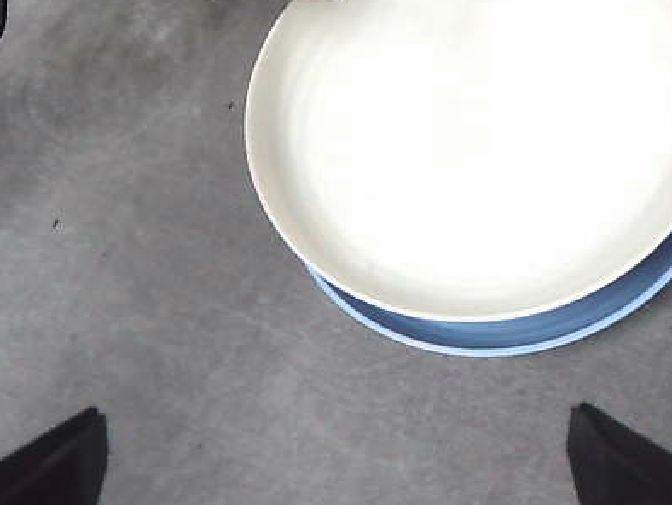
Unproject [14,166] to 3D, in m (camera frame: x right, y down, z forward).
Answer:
(-0.196, -0.053, 0.472)

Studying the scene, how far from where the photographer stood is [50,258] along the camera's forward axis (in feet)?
1.431

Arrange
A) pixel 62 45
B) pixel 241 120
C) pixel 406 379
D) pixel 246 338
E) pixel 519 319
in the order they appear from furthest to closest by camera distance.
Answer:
pixel 62 45, pixel 241 120, pixel 246 338, pixel 406 379, pixel 519 319

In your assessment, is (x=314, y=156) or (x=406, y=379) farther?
(x=314, y=156)

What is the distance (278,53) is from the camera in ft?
1.258

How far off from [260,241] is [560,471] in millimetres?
182

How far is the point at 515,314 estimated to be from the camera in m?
0.318

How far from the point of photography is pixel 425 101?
0.381 m

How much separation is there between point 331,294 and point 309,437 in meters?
0.066

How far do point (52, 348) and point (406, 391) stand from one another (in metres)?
0.195

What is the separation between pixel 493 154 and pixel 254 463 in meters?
0.181

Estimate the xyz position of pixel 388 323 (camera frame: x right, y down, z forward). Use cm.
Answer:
(2.3, 3.1, 33.7)

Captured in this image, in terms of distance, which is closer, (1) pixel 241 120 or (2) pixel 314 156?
(2) pixel 314 156

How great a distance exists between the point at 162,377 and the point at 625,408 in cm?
21.6

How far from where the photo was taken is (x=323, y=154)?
38.2 cm

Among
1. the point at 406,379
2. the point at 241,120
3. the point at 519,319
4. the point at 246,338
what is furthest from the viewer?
the point at 241,120

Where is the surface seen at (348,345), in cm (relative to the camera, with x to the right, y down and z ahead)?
(0.6, 4.4, 36.1)

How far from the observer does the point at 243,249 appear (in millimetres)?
399

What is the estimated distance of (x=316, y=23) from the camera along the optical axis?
0.390m

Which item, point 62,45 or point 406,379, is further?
point 62,45

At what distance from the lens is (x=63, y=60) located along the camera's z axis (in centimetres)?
49.6

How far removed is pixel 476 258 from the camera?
346 millimetres

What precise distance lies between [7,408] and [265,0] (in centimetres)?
27.3
